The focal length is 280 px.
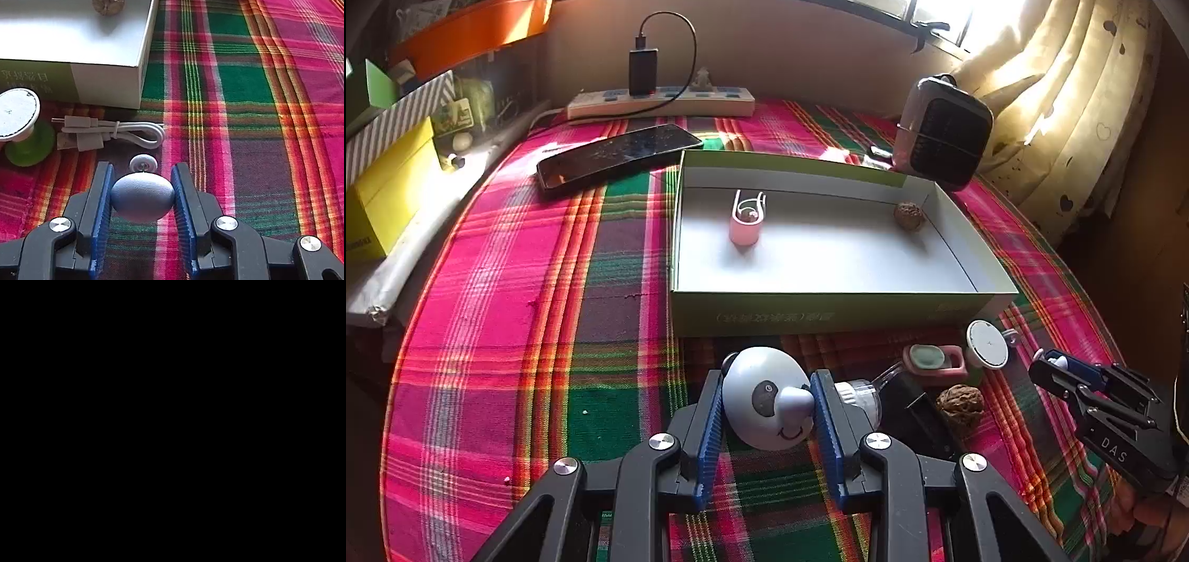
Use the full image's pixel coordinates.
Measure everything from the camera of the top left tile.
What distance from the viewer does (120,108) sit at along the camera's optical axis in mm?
171

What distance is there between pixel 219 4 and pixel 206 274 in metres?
0.247

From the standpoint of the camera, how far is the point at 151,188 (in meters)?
0.106

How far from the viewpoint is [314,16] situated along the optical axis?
0.256m

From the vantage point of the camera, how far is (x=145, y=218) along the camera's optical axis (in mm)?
111

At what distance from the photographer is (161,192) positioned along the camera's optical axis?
10.7cm

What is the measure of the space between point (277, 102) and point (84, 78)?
12.7cm

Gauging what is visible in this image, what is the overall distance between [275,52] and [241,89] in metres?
0.056

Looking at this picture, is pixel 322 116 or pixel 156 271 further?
pixel 322 116

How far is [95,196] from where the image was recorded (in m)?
0.094

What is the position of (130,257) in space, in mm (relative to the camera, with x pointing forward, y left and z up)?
(124, 18, -56)

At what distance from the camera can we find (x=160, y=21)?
226 mm

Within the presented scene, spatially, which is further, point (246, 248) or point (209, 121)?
point (209, 121)

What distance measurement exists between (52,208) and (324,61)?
0.232 metres

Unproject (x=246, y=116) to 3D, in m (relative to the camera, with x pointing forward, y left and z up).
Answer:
(0.174, -0.048, 0.014)

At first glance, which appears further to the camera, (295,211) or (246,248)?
(295,211)

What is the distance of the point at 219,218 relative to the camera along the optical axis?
0.087m
